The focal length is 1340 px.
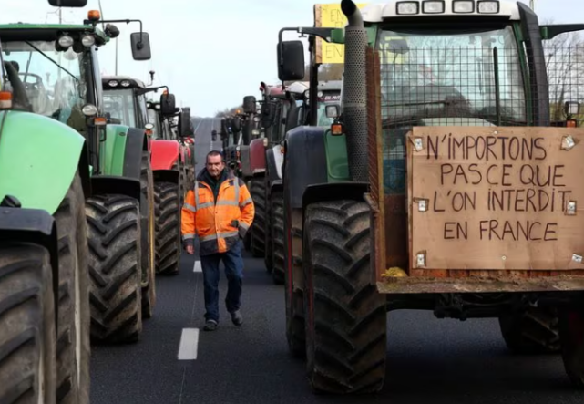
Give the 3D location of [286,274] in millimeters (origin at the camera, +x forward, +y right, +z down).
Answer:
(10655, -43, 572)

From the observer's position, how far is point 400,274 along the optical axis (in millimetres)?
7601

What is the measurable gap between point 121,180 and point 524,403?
167 inches

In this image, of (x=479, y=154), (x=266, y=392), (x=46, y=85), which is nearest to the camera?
(x=479, y=154)

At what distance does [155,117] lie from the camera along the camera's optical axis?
24319 millimetres

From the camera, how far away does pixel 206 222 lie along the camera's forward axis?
1259 cm

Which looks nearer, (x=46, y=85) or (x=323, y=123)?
(x=46, y=85)

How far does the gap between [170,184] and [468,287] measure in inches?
402

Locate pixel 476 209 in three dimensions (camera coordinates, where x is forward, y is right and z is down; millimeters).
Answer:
(7548, 1041, 41)

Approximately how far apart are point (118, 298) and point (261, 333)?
1.72m

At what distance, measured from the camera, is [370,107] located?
7.64 metres

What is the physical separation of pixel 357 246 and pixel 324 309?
0.44 m

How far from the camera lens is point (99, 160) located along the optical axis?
12029 mm

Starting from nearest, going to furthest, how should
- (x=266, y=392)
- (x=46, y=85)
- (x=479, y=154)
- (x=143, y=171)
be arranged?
(x=479, y=154), (x=266, y=392), (x=46, y=85), (x=143, y=171)

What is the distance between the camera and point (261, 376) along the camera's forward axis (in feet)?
31.5

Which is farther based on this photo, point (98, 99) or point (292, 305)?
point (98, 99)

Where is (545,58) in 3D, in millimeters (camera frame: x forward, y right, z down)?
(9113, 1723, -973)

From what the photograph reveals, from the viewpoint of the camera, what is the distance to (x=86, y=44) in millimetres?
11596

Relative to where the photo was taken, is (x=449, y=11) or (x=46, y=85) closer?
(x=449, y=11)

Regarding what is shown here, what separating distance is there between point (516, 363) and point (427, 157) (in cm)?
297

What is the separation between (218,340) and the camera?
11535mm

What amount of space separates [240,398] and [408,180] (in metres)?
2.07

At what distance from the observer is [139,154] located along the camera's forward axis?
491 inches
